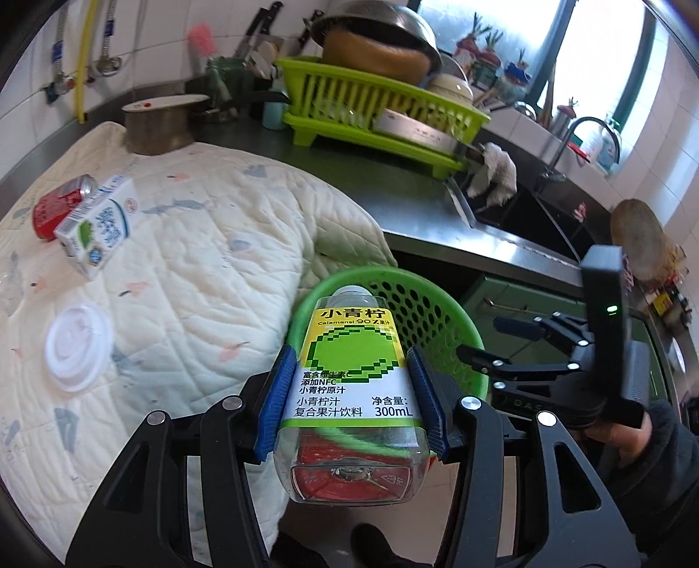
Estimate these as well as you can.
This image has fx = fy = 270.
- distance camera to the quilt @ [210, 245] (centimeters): 25.9
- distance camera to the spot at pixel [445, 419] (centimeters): 6.9
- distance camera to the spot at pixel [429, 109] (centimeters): 41.8
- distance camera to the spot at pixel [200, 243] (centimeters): 25.8
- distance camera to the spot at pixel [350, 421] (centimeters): 7.7
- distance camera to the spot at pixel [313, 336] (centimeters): 12.5
